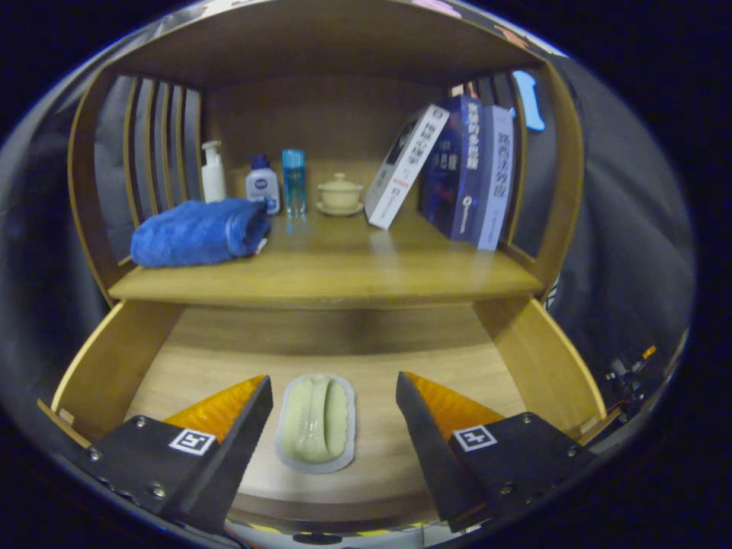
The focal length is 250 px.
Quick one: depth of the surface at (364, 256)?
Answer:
0.291m.
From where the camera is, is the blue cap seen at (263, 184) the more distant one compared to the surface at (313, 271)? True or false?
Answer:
True.
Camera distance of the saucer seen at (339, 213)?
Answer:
0.417m.
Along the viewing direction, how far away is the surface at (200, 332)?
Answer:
0.293m.
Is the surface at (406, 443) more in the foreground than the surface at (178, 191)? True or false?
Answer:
True.
